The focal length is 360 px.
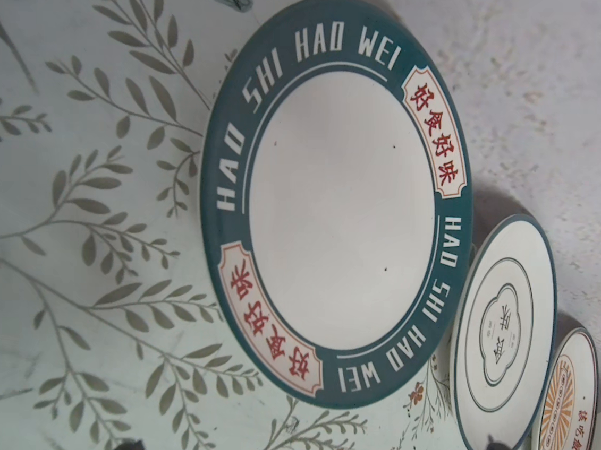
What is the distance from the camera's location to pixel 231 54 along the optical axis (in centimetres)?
15.6

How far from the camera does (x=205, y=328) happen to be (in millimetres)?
144

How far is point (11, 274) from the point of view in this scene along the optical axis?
0.360 feet

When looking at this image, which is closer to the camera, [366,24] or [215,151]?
[215,151]

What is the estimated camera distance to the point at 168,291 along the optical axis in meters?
0.136

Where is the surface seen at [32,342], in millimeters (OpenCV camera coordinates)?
(-84, 35, 112)

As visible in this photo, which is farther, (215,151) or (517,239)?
(517,239)

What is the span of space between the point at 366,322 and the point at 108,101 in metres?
0.150

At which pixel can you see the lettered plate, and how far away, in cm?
[340,203], 18.5 cm

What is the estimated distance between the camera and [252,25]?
0.531ft

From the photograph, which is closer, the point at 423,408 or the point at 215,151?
the point at 215,151

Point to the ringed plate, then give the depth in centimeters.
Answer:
(503, 329), 28.1 centimeters

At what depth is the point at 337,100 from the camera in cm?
18.0

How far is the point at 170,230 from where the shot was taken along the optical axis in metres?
0.138

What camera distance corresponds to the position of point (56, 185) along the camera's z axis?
117mm

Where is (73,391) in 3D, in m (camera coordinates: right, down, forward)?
(-0.076, 0.052, 0.117)

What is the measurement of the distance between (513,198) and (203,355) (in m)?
0.263

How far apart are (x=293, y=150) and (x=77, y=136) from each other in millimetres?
82

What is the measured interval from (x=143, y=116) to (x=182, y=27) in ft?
0.121
